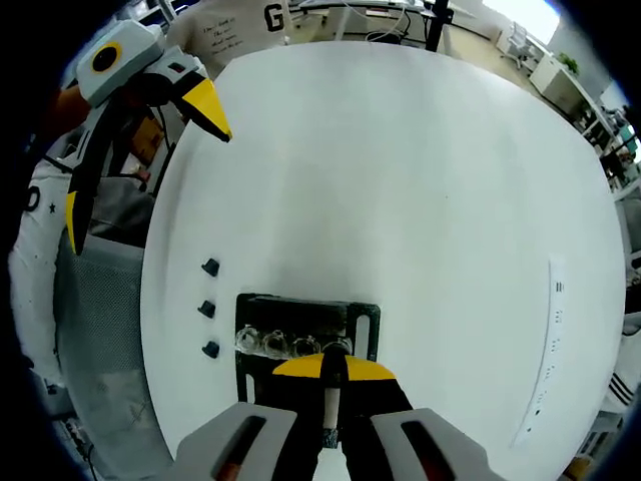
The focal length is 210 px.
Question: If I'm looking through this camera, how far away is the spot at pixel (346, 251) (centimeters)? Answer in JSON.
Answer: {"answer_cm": 20.0}

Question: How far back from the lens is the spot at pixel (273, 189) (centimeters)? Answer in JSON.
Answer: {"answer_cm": 21.8}

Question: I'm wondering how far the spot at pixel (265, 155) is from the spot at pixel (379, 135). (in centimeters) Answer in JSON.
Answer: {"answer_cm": 13.7}

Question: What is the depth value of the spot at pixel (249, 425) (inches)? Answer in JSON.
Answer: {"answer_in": 1.9}

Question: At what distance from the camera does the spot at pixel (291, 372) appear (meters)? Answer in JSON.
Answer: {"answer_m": 0.085}

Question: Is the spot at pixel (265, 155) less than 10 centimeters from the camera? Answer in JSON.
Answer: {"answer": false}

